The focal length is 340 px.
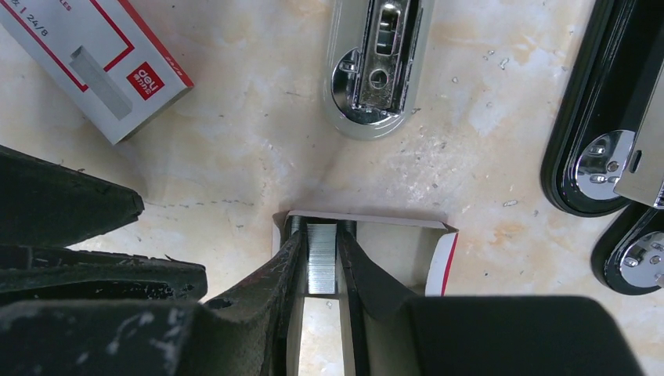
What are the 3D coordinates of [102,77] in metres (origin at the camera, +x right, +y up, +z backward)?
(-0.083, 0.040, -0.121)

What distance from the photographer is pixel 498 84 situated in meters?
0.13

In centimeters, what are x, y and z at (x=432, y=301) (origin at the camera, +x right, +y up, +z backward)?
(1.1, -1.2, -3.8)

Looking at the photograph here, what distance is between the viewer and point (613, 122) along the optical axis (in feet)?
0.41

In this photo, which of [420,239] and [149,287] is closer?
[149,287]

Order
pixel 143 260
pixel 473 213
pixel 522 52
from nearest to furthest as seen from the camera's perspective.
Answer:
1. pixel 143 260
2. pixel 522 52
3. pixel 473 213

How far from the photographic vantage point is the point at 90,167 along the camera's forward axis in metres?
0.14

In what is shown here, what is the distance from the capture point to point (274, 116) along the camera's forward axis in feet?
0.45

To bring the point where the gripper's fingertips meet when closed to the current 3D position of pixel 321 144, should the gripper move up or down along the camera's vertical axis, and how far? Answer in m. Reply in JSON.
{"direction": "up", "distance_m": 0.039}

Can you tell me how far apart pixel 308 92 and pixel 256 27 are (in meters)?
0.03

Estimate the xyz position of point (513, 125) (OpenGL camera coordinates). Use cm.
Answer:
(7.3, 2.6, -13.6)

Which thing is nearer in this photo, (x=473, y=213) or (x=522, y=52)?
(x=522, y=52)

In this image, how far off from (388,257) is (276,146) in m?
0.07

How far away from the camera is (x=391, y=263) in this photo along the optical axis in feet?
0.52

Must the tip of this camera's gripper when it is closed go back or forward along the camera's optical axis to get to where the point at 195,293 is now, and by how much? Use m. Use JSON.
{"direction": "back", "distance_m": 0.038}

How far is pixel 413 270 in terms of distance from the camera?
159 millimetres

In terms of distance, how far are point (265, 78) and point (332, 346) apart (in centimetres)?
13.5

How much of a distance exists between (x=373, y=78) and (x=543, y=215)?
106 mm

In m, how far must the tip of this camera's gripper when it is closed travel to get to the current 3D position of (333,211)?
0.01

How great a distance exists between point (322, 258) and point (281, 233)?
0.071 ft

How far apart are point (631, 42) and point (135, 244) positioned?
0.702ft

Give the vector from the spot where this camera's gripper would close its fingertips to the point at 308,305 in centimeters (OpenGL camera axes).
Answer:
(-0.8, -3.7, -1.9)

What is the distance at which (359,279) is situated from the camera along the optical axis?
9.1cm

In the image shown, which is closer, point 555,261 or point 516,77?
point 516,77

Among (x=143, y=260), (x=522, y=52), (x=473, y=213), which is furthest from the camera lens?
(x=473, y=213)

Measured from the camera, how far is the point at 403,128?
0.14m

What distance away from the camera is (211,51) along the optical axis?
12.8 centimetres
